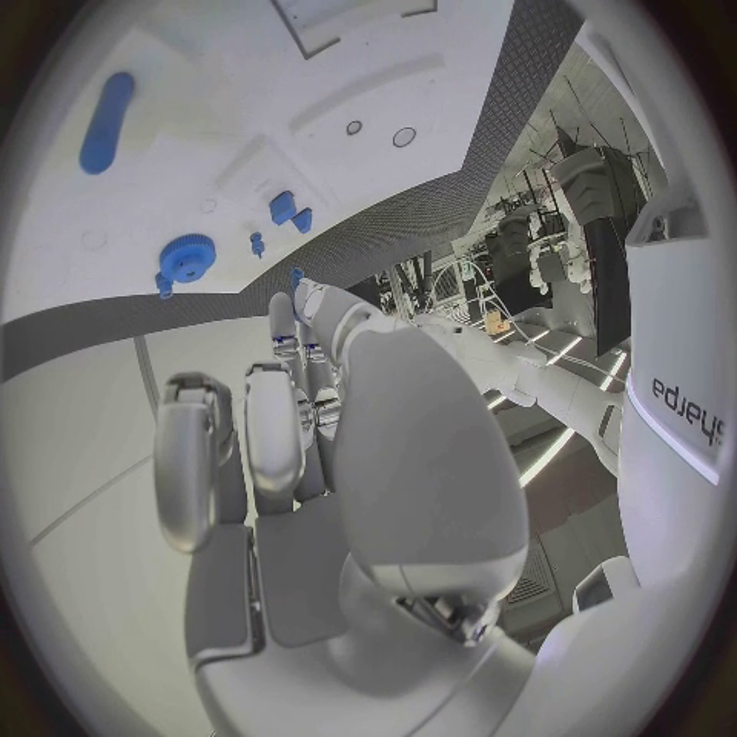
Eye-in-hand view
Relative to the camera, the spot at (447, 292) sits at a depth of 2.40 m.
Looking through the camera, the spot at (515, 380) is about 0.37 m away.
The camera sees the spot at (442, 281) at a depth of 2.40 m.
